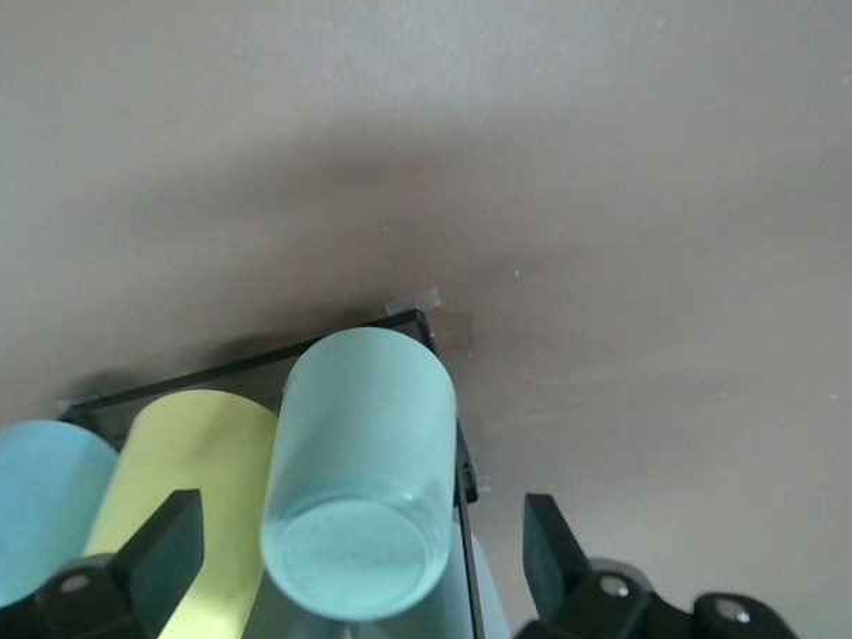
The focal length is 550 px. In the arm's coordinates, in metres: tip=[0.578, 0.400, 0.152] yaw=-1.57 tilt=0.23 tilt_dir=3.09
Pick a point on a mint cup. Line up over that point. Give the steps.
Mint cup: at (360, 490)
Where the gripper would land: (368, 505)
Error right in the image ~ -0.001 m
Error up in the image ~ 0.008 m
Image right, in the arm's axes = (cos(yaw), sin(yaw)) = (cos(-1.57), sin(-1.57)) = (0.001, -1.000)
Image up, in the arm's axes = (-sin(yaw), cos(yaw)) = (1.000, 0.001)
Move = error right * image right + error up * image up = -0.001 * (0.001, -1.000) + 0.008 * (1.000, 0.001) = (0.008, 0.001) m
Goal = tip + move = (0.578, 0.400) + (0.008, 0.001) = (0.586, 0.401) m
Distance to move = sqrt(0.008**2 + 0.001**2) = 0.008 m
Already lined up (within 0.02 m)? 0.008 < 0.02, so yes
